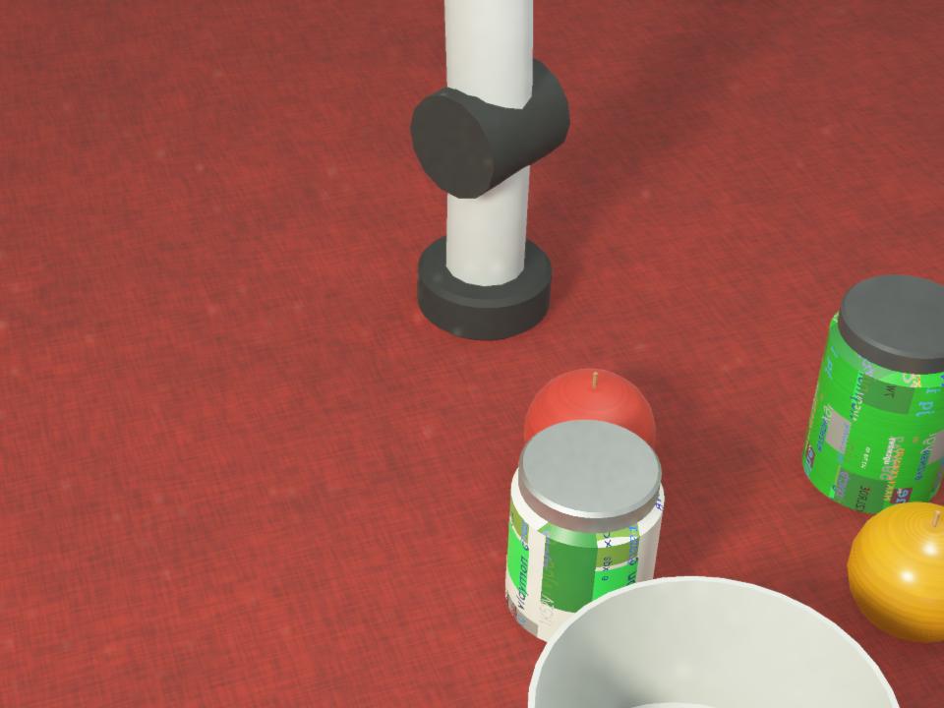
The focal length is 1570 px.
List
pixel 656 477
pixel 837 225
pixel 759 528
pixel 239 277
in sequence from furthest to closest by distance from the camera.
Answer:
pixel 837 225 → pixel 239 277 → pixel 759 528 → pixel 656 477

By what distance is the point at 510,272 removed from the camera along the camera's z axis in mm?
1055

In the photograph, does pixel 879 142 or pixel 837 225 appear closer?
pixel 837 225

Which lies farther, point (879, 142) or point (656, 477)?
point (879, 142)

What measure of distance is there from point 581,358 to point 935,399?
0.836ft

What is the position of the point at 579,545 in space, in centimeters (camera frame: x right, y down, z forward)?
(5.5, 9.8, 79.9)

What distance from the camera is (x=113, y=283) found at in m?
1.102

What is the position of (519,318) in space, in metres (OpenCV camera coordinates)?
(0.032, -0.024, 1.055)

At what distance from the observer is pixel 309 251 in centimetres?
113.9

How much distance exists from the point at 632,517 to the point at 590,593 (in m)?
0.052

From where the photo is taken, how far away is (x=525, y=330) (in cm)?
106.6

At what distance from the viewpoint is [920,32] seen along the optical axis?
1.431m

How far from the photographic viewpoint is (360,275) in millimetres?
1117

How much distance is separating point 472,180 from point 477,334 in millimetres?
120

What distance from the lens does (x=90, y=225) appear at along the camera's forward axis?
1.157 meters

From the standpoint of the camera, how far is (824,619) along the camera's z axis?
2.468ft

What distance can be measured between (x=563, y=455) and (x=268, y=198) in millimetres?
455

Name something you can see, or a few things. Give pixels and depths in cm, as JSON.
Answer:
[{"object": "jar", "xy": [580, 520], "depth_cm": 79.2}]
